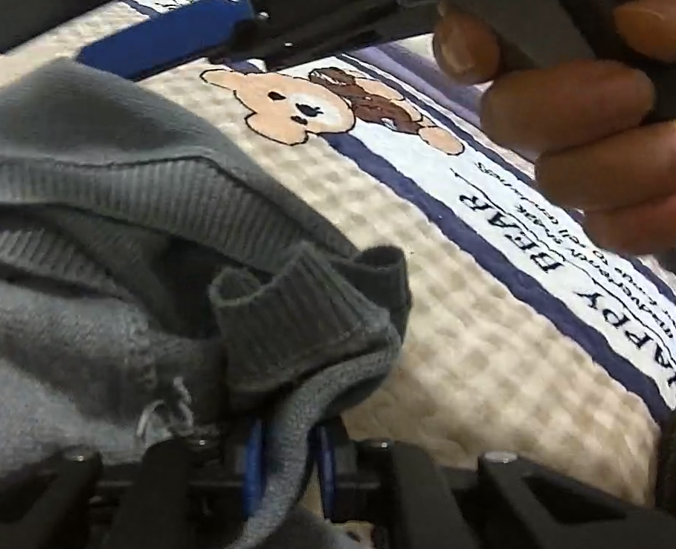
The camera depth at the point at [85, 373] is 0.121m.
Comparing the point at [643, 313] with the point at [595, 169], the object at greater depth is the point at [643, 313].
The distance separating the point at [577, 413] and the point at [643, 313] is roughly 0.165m.
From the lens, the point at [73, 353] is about 0.120m away.
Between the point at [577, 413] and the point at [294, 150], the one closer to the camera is the point at [577, 413].
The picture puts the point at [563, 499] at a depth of 0.083m.
